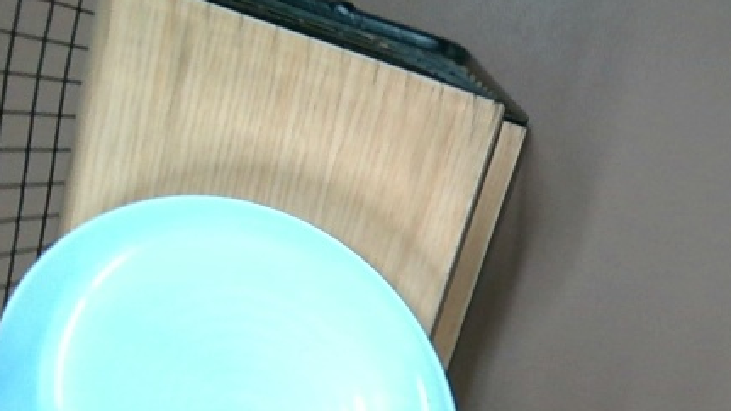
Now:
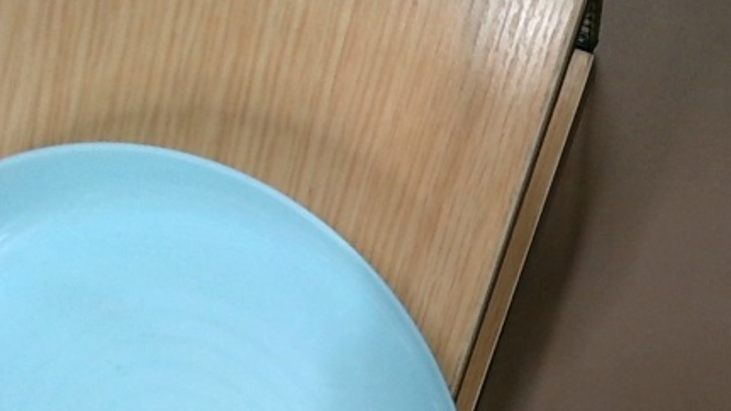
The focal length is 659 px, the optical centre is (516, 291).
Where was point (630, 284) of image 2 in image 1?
[557, 304]
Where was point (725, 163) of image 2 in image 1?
[630, 212]
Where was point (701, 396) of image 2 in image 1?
[613, 391]
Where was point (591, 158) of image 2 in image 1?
[525, 206]
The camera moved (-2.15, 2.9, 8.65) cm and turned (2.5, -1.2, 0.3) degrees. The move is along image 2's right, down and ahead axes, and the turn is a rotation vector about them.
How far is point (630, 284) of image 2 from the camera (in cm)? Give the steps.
Match in image 1: (557, 304)
Lens distortion: small
Corrected for the turn = (557, 304) rotated by (-2.5, 1.2, -0.3) degrees = (571, 333)
Shift in x = 571 - 630 = -59 px
Pixels from centre = 571 - 516 = 55 px
Depth = (focal length × move right - pixels from centre × move ahead) / shift = (659 × (-2.15) - 55 × 8.65) / (-59) = (-1416.85 - 475.75) / (-59) = -1892.6 / (-59) = 32.1 cm
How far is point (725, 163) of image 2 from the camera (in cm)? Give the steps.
Match in image 1: (630, 212)
Lens distortion: small
Corrected for the turn = (630, 212) rotated by (-2.5, 1.2, -0.3) degrees = (643, 240)
Shift in x = 643 - 725 = -82 px
Pixels from centre = 643 - 516 = 127 px
Depth = (focal length × move right - pixels from centre × move ahead) / shift = (659 × (-2.15) - 127 × 8.65) / (-82) = (-1416.85 - 1098.55) / (-82) = -2515.4 / (-82) = 30.7 cm
